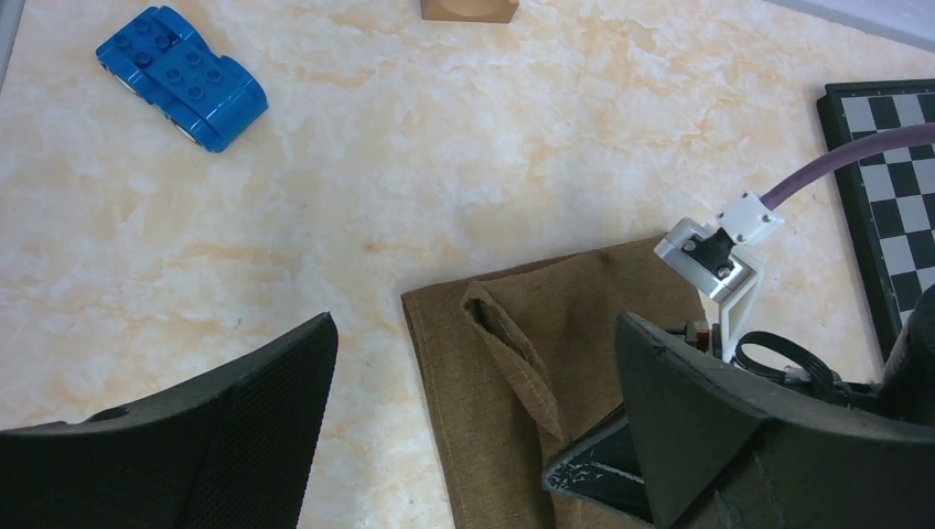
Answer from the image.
Does the blue block at (208, 96) span less than 20 millimeters in width? Yes or no?
Answer:
no
For the cloth at (511, 327) to end up at the checkerboard at (884, 184), does it shift right or left?
Answer:
right
Say whether the checkerboard at (884, 184) appears up or down from the cloth at (511, 327) in the image.
Answer:
up
Keeping the cloth at (511, 327) where it is, which way must the blue block at (208, 96) be moved to reach it, right or left?
Answer:
right
What depth direction, closer to the camera or farther from it, takes the blue block at (208, 96) to the checkerboard at (884, 184)?
Answer:
farther
Starting from the cloth at (511, 327), which way in the image do you go to reach the blue block at (208, 96): up or down?
Answer:
up
